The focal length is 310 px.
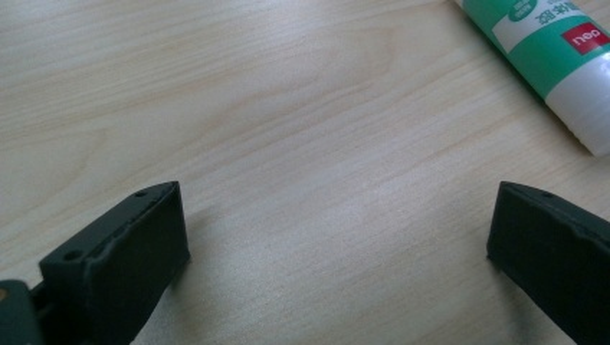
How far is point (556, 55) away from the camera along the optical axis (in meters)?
0.106

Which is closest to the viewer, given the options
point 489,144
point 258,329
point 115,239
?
point 115,239

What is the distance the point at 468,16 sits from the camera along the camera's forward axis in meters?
0.148

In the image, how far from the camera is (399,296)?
3.60 inches

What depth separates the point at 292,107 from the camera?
12.3 centimetres

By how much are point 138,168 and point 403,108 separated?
10.2cm

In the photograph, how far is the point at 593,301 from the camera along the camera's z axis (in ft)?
0.191

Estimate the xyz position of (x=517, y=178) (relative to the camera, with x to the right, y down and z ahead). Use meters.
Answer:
(0.074, 0.002, 0.109)

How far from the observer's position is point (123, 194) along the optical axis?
0.348ft

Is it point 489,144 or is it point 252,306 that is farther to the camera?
point 489,144

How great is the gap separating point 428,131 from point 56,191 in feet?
0.442

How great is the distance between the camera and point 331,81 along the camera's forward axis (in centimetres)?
12.9

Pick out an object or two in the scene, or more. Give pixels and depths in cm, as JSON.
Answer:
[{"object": "glue stick", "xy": [554, 59], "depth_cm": 10.7}]

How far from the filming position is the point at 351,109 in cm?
12.3

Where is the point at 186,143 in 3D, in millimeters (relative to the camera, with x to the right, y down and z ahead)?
(-44, -11, 116)

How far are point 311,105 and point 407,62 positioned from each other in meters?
0.048

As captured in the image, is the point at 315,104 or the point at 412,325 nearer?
the point at 412,325

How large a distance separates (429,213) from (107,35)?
0.157 metres
